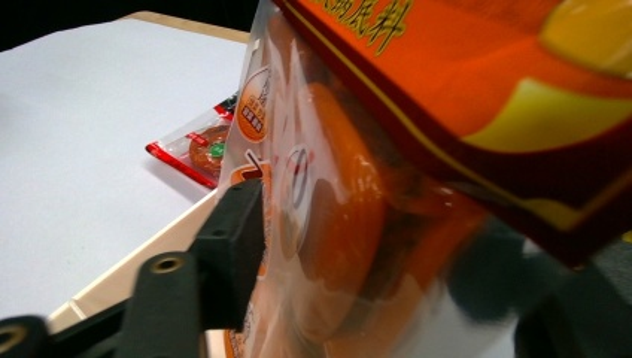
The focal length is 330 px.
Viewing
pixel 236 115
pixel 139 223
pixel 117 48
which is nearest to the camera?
pixel 236 115

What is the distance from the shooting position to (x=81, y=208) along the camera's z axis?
28.1 cm

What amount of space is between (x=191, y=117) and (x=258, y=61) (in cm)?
24.8

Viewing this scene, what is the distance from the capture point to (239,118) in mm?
162

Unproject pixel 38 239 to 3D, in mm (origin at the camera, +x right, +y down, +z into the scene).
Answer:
(-223, 49, 259)

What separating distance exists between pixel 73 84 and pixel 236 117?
1.366 ft

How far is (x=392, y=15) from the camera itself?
0.230 ft

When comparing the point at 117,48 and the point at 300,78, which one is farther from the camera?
the point at 117,48

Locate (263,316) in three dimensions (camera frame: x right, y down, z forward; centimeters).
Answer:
(-2.0, 5.3, 12.3)

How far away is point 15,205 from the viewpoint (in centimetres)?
28.7

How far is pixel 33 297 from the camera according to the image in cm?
22.4

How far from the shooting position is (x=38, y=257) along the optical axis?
9.73 inches

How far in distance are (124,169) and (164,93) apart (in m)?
0.141

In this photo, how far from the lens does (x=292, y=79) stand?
0.313 feet

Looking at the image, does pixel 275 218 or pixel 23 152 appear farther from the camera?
pixel 23 152

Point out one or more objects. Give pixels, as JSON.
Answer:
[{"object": "orange packet", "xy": [336, 224]}]

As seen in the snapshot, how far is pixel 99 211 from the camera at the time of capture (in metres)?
0.277
